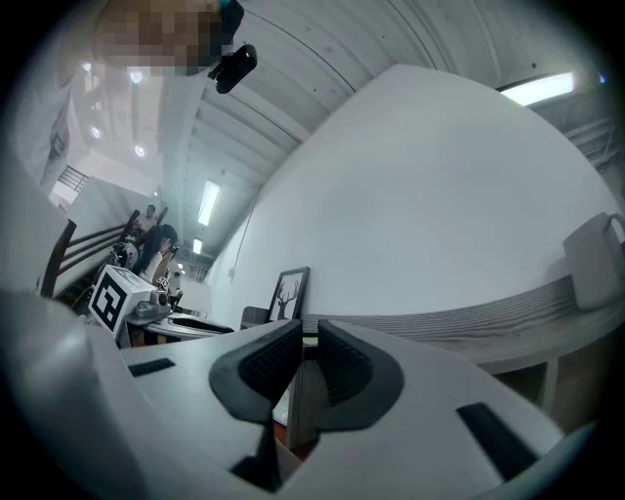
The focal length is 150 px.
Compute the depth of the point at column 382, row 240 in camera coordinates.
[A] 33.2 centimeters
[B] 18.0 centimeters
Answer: [A] 33.2 centimeters
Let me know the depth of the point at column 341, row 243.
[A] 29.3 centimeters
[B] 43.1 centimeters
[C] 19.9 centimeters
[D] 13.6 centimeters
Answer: [B] 43.1 centimeters
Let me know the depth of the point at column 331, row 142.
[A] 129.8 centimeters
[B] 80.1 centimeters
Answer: [B] 80.1 centimeters
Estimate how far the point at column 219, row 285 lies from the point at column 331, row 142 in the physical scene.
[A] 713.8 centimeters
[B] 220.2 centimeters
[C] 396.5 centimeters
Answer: [B] 220.2 centimeters
